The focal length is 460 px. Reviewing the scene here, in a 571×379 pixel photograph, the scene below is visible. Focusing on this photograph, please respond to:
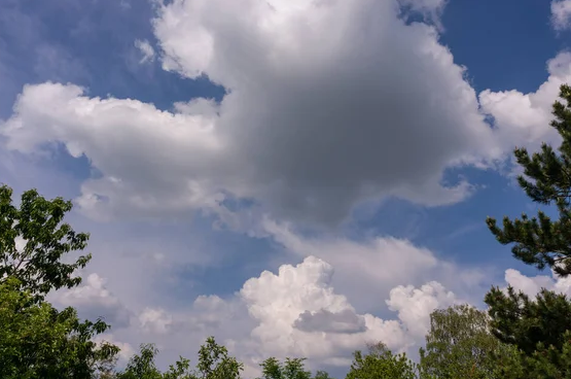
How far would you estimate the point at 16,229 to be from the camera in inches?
972

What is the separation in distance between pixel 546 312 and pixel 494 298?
2.39 metres

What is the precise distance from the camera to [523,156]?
2295 centimetres

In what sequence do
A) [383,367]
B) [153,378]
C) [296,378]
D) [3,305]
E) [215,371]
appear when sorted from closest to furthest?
[3,305], [383,367], [215,371], [153,378], [296,378]

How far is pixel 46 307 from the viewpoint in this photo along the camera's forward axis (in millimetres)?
21185

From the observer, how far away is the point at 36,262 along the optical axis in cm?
2557

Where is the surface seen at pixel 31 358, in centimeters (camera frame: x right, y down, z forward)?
(-1209, 805, 2175)

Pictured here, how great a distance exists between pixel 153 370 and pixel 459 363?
114 feet

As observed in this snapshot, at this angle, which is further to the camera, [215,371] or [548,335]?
[215,371]

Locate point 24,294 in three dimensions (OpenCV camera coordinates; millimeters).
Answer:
(-11749, 4691, 20524)

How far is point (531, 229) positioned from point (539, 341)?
4990 millimetres

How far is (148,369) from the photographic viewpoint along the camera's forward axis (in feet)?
125

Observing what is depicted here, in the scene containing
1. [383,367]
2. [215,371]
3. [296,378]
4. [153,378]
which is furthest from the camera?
[296,378]

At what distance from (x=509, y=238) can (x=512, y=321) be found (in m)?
3.83

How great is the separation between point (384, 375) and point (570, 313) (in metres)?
8.24

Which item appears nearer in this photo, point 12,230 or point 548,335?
point 548,335

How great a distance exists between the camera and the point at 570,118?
21.2m

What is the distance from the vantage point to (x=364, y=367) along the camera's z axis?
23.0 m

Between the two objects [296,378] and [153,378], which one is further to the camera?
[296,378]

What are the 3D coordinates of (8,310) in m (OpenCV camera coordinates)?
(-11.04, 4.82, 18.21)

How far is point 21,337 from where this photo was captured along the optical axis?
19.2 meters

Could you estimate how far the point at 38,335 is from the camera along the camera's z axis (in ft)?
66.3

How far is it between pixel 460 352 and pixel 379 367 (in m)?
38.7
